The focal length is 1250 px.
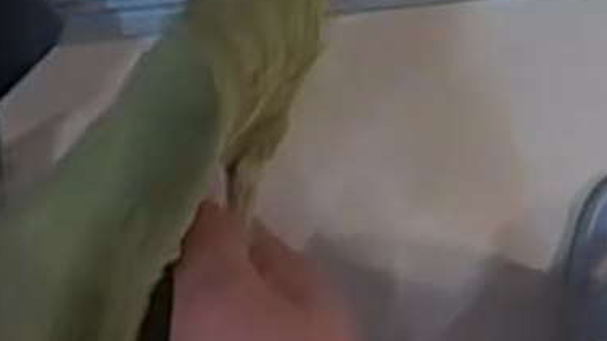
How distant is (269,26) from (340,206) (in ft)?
1.634

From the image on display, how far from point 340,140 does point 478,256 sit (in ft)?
0.384

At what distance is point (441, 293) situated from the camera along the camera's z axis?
77.3 cm

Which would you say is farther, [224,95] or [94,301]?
[94,301]

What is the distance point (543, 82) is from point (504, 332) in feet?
0.592

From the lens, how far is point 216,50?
30.0 cm

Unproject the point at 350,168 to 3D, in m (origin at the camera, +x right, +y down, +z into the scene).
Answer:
(0.030, -0.001, 0.806)

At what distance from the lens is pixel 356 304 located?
0.809m

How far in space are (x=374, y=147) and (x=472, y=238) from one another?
8.6 cm

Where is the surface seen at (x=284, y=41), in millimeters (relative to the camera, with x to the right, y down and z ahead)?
(-5, -32, 315)

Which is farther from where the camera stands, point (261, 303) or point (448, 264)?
point (448, 264)

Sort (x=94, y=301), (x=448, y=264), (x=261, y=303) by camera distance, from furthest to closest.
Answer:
(x=448, y=264)
(x=94, y=301)
(x=261, y=303)

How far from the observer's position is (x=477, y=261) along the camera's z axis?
0.778 meters

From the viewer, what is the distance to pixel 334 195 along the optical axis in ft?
2.653

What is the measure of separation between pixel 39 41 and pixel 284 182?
1.278 ft

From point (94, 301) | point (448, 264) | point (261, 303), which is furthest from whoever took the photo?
point (448, 264)

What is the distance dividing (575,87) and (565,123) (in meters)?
0.025

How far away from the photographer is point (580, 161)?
0.842m

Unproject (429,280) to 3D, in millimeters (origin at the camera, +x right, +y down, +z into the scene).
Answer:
(79, 69, 776)

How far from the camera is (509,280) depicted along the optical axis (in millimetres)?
781

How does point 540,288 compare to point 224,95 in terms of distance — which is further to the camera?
point 540,288

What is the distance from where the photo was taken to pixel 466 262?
776mm

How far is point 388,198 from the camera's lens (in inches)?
31.17
